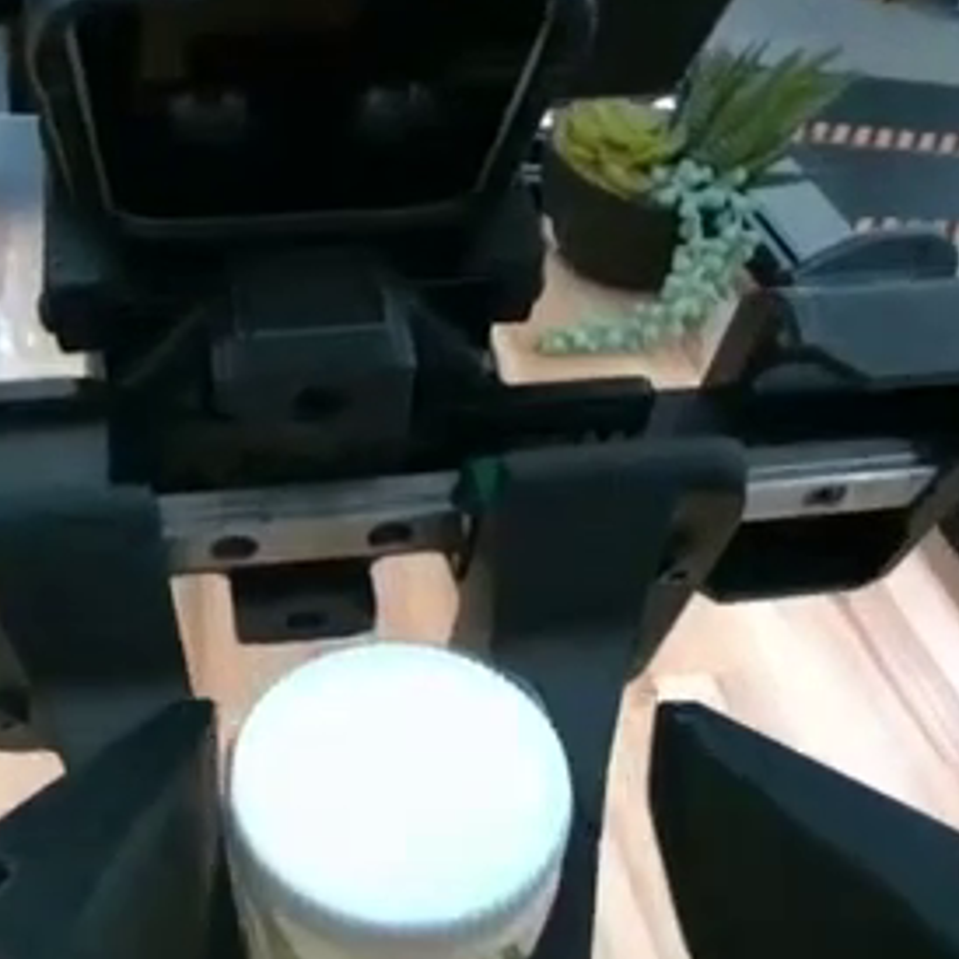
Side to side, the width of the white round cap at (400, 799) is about 0.027 m.
